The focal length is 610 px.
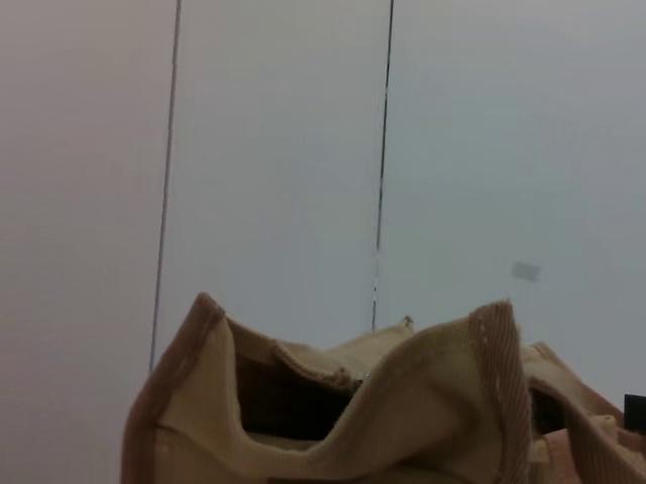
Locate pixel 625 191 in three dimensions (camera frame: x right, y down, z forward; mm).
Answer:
(364, -63, 732)

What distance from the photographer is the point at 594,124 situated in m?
0.754

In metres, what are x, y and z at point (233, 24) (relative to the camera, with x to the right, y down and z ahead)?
(-0.078, -0.210, 0.588)

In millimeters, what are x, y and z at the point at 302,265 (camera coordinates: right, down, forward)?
(-16, 23, 680)

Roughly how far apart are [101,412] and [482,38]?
0.646 m

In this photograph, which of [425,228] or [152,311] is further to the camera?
[425,228]

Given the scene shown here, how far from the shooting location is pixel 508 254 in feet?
2.545

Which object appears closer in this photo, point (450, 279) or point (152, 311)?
point (152, 311)

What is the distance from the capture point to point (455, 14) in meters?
0.808

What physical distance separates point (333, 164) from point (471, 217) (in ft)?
0.664

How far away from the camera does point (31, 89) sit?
1.470 feet

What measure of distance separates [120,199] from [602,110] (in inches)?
22.61

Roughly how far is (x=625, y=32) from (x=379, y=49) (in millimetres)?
297

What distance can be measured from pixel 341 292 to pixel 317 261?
0.065 meters

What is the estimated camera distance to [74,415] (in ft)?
1.756

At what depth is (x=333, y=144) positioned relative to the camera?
0.729m

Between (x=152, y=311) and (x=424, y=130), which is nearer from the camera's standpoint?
(x=152, y=311)

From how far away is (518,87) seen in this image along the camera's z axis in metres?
0.793

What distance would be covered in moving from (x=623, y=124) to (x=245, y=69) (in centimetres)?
45.7

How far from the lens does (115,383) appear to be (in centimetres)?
56.3

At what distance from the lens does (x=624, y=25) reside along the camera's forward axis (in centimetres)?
75.2
